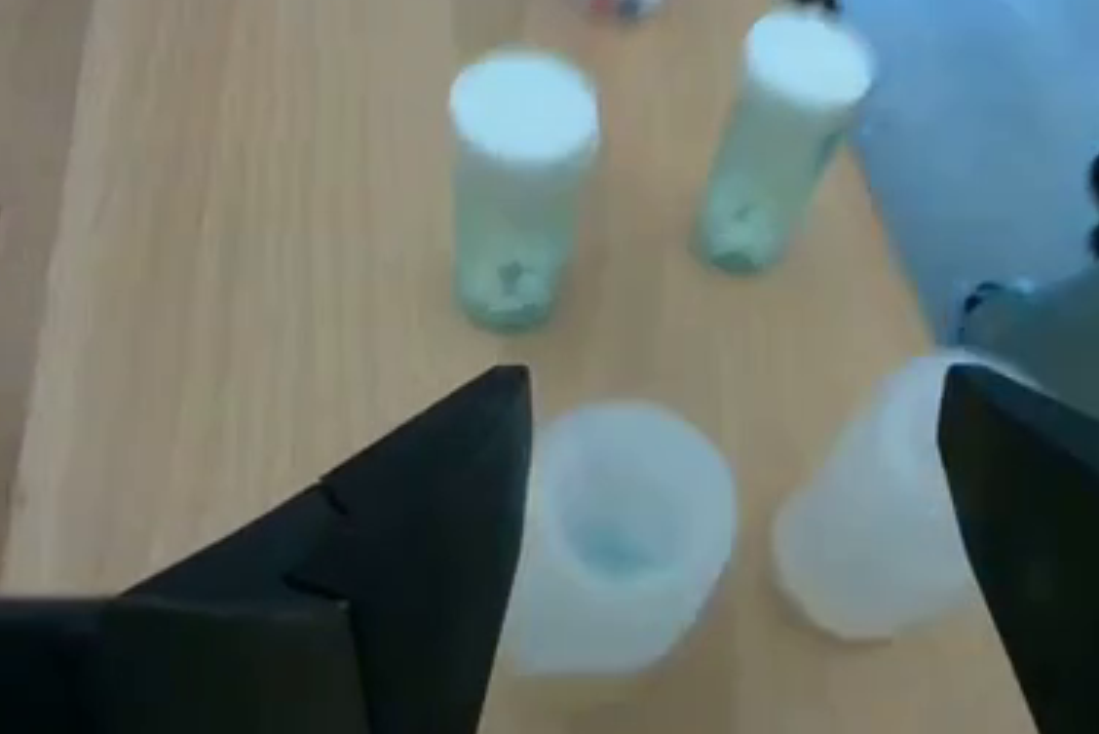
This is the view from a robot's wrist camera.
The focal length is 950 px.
If the white-topped bottle @ (808, 54) were moved halfway toward the whitish ribbed cap @ (524, 100), would it then be left of the whitish ribbed cap @ (524, 100) in the camera's view? No.
Assuming the lens faces north, is the white-topped bottle @ (808, 54) east or west of the whitish ribbed cap @ (524, 100)? East.
